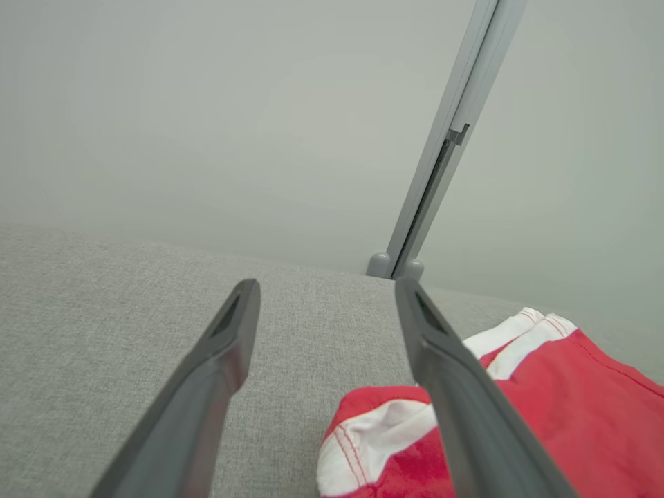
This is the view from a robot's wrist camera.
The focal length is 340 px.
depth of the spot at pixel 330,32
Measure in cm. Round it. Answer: Looks like 50 centimetres.
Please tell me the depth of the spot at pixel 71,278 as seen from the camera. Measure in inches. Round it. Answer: 10 inches.
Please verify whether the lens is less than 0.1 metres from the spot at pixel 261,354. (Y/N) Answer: N
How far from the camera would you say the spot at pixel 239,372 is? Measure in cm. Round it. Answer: Looks like 8 centimetres.
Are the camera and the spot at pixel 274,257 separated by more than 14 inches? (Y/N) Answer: Y
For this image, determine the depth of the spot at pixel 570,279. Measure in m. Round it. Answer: Roughly 0.73 metres.
